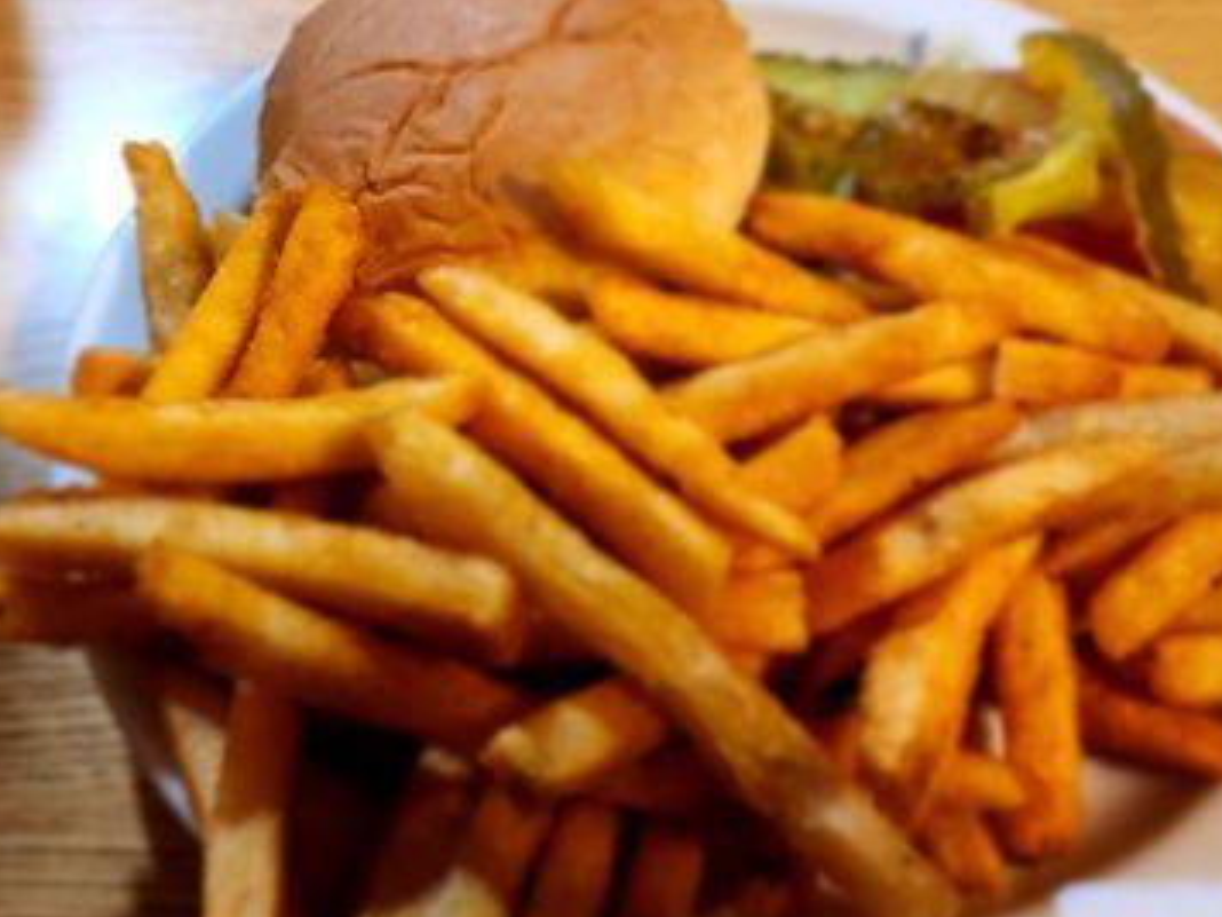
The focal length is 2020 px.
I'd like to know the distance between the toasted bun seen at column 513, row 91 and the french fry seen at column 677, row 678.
Approx. 14.8 cm.
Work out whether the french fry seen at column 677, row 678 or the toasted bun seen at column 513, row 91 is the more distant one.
The toasted bun.
